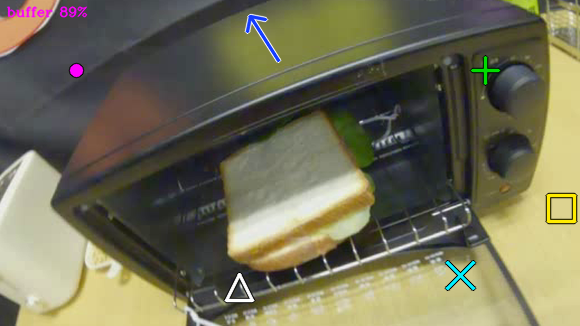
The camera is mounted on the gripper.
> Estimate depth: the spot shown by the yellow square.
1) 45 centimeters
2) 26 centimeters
2)
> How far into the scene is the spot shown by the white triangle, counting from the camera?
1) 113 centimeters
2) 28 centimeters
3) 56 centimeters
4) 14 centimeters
2)
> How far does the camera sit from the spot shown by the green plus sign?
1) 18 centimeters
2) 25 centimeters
1)
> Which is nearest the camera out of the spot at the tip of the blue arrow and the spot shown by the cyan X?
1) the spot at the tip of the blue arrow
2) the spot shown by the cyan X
2)
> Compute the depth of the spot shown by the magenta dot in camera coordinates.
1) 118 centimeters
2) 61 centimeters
2)
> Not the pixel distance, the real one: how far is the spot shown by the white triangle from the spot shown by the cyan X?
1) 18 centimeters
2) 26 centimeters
1)
